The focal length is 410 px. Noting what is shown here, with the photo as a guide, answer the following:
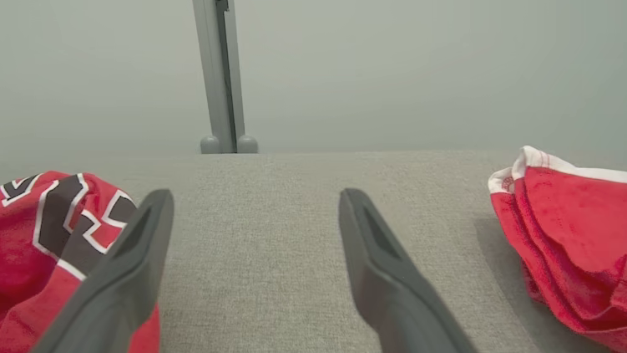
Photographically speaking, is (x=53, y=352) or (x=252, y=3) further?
(x=252, y=3)

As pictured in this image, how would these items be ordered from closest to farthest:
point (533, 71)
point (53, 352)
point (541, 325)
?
point (53, 352)
point (541, 325)
point (533, 71)

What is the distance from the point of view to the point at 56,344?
0.058 metres

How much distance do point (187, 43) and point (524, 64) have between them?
1.860 ft

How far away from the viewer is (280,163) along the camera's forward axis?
0.440 metres

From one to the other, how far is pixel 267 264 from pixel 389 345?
0.224 metres

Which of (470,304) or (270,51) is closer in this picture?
(470,304)

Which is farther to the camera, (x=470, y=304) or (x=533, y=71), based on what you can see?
(x=533, y=71)

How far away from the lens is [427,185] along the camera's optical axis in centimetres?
40.1

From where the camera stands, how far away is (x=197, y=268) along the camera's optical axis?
0.940 ft

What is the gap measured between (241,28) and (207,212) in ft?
1.440

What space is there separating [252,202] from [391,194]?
0.125m

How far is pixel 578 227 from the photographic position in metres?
0.272

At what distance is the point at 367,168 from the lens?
0.435 metres

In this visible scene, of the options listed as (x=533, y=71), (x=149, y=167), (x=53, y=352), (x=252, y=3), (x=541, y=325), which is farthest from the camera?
(x=533, y=71)

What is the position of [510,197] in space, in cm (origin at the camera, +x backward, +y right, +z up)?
(-30.9, 13.3, -1.4)

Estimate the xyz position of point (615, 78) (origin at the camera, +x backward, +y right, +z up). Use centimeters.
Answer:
(-74.1, 48.8, 16.1)

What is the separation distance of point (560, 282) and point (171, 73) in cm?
66.7

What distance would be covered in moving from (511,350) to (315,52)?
565 millimetres

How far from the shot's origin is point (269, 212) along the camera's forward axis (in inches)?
13.74

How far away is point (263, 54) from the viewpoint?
0.709 m

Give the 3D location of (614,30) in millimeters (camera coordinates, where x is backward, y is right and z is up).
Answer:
(-700, 462, 227)

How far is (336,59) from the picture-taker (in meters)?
0.716
